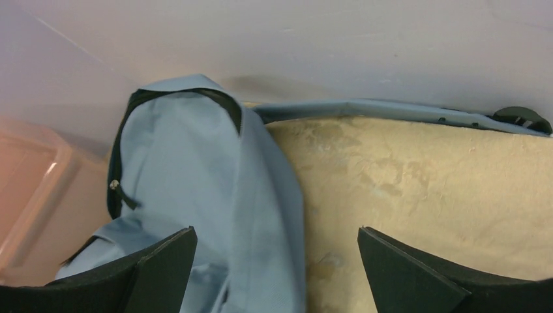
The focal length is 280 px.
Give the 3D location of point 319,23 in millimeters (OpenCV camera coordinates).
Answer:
(29, -103, 212)

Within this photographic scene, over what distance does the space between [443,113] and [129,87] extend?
0.64m

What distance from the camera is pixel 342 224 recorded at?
25.3cm

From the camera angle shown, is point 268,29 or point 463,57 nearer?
point 463,57

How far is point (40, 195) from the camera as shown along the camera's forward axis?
1.245 feet

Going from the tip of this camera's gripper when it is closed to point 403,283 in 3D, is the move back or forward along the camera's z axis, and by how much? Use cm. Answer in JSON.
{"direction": "back", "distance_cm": 5.3}

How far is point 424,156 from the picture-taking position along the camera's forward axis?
0.779 ft

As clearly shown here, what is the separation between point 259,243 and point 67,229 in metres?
0.37

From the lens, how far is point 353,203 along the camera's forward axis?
255mm

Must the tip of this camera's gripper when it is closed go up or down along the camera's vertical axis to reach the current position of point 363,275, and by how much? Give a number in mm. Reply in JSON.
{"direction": "down", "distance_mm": 56}

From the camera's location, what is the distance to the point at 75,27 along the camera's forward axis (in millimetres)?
464

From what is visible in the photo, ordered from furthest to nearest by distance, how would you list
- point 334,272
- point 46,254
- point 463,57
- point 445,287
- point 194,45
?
point 46,254, point 194,45, point 334,272, point 463,57, point 445,287

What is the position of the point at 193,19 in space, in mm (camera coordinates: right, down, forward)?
(-89, -142, 284)

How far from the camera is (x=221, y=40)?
0.983 ft

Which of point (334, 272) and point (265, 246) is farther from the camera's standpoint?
point (334, 272)

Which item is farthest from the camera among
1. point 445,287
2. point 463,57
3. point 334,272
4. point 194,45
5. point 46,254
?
point 46,254

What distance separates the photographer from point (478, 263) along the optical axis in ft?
0.62

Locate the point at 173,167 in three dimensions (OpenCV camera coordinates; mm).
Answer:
(-127, 8, 333)

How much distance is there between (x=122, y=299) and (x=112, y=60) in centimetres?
60.5

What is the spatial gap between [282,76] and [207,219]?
171 millimetres

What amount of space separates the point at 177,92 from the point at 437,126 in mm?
269

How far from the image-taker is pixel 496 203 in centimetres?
19.7

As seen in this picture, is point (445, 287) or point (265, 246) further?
point (265, 246)

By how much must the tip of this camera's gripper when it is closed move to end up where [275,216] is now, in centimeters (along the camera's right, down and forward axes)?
(-0.2, 0.6, 6.5)

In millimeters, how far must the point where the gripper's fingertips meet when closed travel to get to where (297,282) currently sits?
78

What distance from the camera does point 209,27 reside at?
286 mm

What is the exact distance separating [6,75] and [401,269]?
2.220 feet
